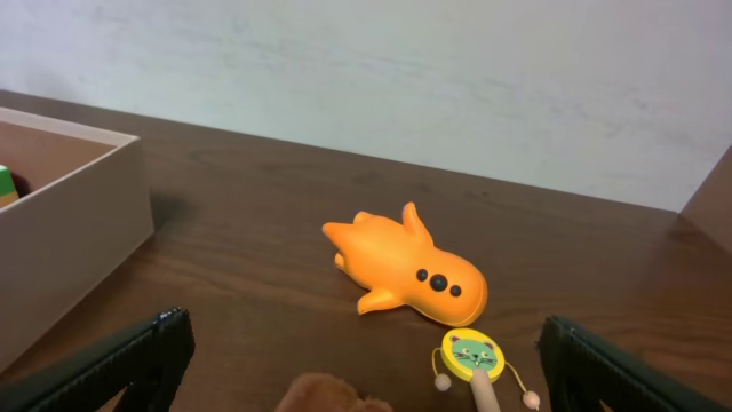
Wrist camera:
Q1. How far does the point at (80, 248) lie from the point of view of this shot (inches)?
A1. Approximately 10.5 inches.

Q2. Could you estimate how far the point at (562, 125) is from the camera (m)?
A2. Approximately 0.576 meters.

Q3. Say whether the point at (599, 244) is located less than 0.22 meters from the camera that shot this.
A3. Nope.

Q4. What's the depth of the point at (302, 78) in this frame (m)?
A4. Approximately 0.569 meters.

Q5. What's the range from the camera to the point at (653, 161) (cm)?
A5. Approximately 59.2 centimeters.

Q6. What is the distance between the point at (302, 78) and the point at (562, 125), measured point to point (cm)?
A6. Approximately 41.0 centimeters.

